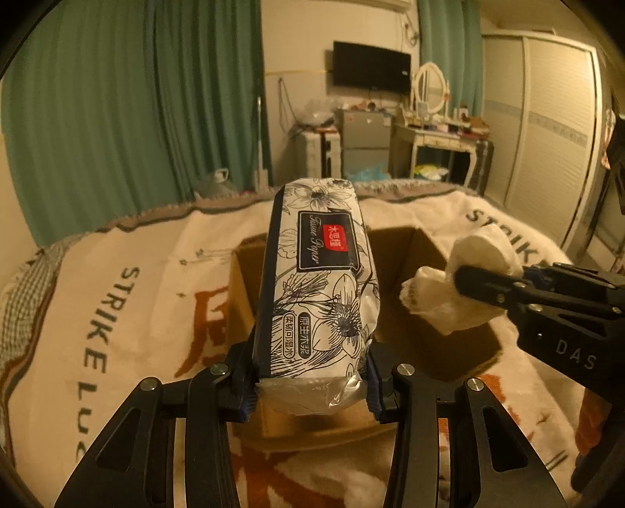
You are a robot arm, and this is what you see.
Q: More than 110 centimetres between the camera and the surface at (167, 161)?
Options: No | Yes
A: Yes
Q: Tell me how far into the scene the surface at (312, 74) sits, measured from the camera.
Options: 68.3 centimetres | 153.1 centimetres | 102.3 centimetres
A: 153.1 centimetres
Q: Distance from camera to the surface at (315, 262): does it exceed 5 centimetres?
Options: Yes | No
A: Yes
Q: For the surface at (177, 369) and the surface at (230, 94), which is farther from the camera?
Options: the surface at (177, 369) | the surface at (230, 94)
A: the surface at (230, 94)
Q: So how far is the surface at (167, 161) from the surface at (312, 74)?
Options: 246.8 centimetres | 142.9 centimetres
A: 142.9 centimetres
Q: How far is the surface at (335, 387) from where the picture was taken?
Options: 3.5 centimetres | 7.0 centimetres
A: 7.0 centimetres
Q: how far away is the surface at (319, 366) from the camera in this shot
Options: 11.0 centimetres | 4.5 centimetres | 2.8 centimetres | 7.0 centimetres
A: 7.0 centimetres
Q: Estimate the distance that separates the surface at (315, 262) and the surface at (335, 387).
Options: 18.1 centimetres | 4.6 centimetres | 9.2 centimetres
A: 4.6 centimetres
